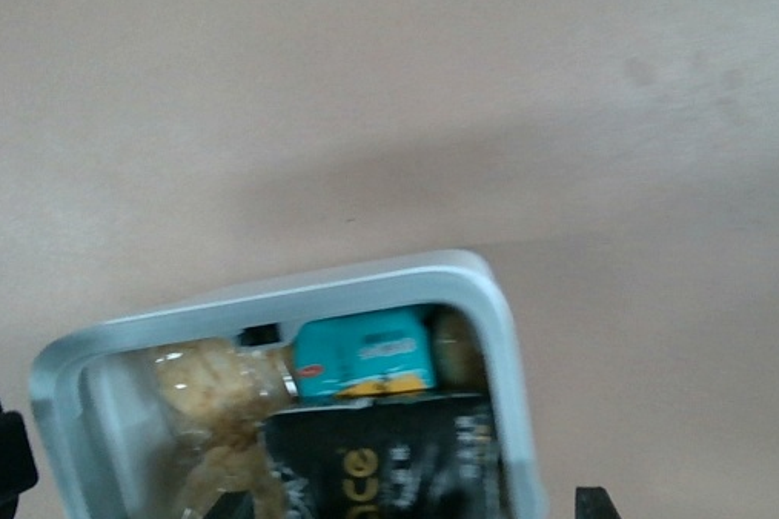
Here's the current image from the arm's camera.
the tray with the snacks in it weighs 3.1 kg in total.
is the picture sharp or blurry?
it's a bit blurry, so the print on the packets is hard to read.
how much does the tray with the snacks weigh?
it weighs 3.1 kg in total.
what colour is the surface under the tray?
pinkish beige
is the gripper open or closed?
it looks open
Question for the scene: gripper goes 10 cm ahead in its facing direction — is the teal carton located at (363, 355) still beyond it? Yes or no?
no
